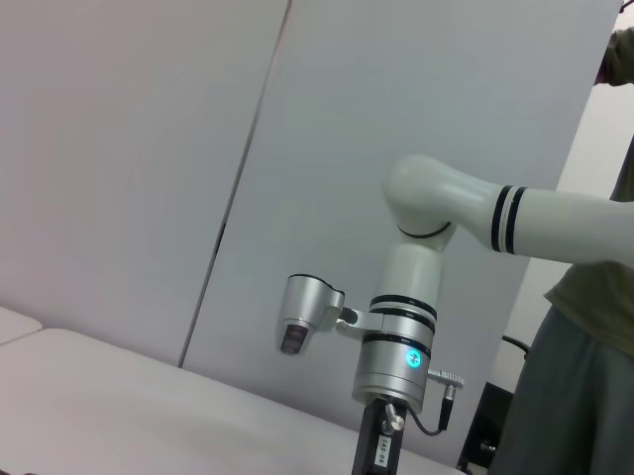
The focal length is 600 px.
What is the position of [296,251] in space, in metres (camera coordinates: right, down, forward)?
(-0.018, 0.014, 0.783)

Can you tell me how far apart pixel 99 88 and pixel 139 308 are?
29.1cm

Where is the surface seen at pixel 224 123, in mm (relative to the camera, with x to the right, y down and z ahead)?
(-110, -152, 774)

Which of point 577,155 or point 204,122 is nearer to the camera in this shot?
point 204,122

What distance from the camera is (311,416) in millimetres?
792

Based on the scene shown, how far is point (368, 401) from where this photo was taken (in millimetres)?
497

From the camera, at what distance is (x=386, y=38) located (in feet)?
2.454

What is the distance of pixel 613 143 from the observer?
173.9cm

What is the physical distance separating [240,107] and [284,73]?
70 mm

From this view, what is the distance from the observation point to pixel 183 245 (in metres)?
0.796

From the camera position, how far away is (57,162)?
79.9cm

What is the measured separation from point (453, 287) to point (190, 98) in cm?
41.3

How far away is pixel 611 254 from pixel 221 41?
52.5 cm

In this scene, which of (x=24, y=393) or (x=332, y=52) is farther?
(x=332, y=52)

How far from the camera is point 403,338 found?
50.4cm

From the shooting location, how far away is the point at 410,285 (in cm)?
52.9

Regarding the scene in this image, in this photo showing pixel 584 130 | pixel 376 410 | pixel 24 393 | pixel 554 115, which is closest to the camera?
pixel 376 410

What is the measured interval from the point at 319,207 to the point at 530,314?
150.0cm

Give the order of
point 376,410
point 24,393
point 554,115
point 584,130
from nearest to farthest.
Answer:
point 376,410, point 24,393, point 554,115, point 584,130

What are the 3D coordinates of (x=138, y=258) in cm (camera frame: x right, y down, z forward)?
(-22.8, 2.3, 80.3)

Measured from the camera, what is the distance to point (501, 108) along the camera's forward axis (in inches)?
29.27

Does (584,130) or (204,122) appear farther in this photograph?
(584,130)

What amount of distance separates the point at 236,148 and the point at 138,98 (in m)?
0.142
